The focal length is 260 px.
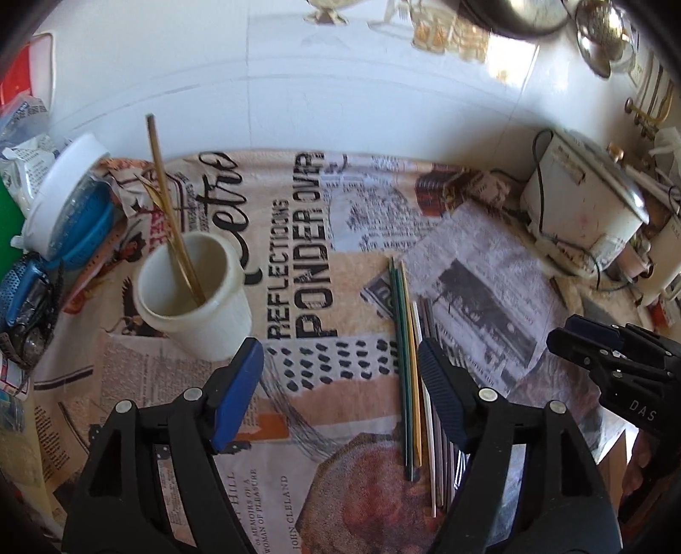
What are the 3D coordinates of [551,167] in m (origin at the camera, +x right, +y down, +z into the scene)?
(0.364, -0.185, 0.315)

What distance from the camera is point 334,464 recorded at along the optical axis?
0.19 m

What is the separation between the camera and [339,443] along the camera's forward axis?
0.20 m

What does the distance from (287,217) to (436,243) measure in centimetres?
21.4

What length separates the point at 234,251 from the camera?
19.4 cm

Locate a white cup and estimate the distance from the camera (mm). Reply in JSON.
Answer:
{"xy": [194, 294], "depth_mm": 203}

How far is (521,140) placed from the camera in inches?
14.95

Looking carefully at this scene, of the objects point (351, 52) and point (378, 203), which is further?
point (378, 203)

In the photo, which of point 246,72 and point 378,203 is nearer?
point 246,72

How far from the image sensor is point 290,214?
356mm

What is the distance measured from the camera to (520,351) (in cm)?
26.9

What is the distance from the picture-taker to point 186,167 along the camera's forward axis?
0.32 metres

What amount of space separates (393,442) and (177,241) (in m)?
0.26

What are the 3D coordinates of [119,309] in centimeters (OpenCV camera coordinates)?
(-27.4, 4.3, 23.5)

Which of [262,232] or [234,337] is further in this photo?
[262,232]

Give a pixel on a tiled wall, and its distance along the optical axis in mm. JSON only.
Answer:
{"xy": [298, 85], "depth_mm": 290}

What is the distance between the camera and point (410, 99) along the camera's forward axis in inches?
12.74

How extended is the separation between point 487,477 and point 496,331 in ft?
0.96

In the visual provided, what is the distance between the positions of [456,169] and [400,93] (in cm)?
17.0
